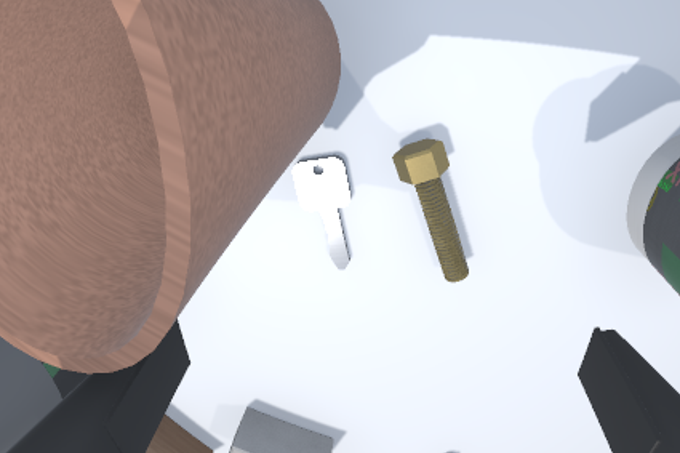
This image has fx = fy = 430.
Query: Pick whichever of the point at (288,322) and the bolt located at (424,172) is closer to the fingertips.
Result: the bolt located at (424,172)
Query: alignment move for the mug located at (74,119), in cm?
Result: 8.6 cm to the left and 4.3 cm up
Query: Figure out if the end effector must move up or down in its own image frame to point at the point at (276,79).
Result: up
